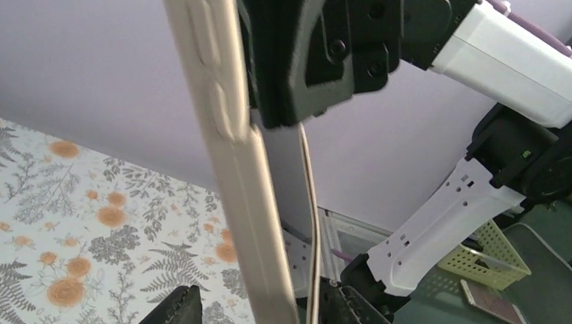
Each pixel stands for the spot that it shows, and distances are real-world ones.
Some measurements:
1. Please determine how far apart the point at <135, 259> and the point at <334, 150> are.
Around 44.2 centimetres
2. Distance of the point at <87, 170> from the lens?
Around 61.1 centimetres
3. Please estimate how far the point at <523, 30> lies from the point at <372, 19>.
Around 21.3 centimetres
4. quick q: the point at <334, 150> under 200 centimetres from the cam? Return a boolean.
True
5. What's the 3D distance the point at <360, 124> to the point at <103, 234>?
Around 50.7 centimetres
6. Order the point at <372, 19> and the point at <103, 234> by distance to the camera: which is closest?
The point at <372, 19>
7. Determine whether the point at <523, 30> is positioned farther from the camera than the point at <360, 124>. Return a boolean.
False
